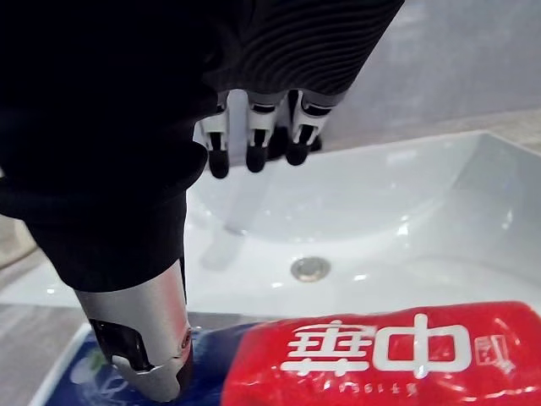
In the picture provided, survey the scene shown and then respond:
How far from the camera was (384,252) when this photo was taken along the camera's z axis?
332mm

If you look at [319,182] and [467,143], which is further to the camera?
[319,182]

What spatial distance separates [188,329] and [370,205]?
33.5 cm

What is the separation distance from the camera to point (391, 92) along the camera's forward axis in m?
0.398

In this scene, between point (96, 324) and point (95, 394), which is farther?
point (95, 394)

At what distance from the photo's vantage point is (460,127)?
36.0 centimetres

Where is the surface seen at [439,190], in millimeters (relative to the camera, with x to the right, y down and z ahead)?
(228, -29, 327)

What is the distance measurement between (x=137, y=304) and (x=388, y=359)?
0.212 feet

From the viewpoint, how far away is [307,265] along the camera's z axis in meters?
0.358

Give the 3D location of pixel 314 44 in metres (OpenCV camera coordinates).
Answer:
(0.012, -0.040, 0.060)

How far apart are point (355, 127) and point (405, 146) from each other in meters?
0.116

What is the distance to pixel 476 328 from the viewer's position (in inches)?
2.38

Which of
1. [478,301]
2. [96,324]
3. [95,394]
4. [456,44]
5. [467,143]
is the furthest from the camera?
[456,44]

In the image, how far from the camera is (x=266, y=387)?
0.071 meters

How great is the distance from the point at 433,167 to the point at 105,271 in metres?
0.381

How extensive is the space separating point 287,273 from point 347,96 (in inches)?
11.81

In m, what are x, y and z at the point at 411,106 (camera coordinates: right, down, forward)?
(0.232, -0.166, 0.398)

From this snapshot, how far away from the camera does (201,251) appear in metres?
0.392

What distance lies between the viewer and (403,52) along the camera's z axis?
14.78 inches

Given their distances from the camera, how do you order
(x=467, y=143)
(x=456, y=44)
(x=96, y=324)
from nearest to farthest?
1. (x=96, y=324)
2. (x=467, y=143)
3. (x=456, y=44)

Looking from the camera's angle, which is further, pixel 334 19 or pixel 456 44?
pixel 456 44

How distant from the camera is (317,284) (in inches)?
12.48

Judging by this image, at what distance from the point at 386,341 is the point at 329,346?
0.60 inches
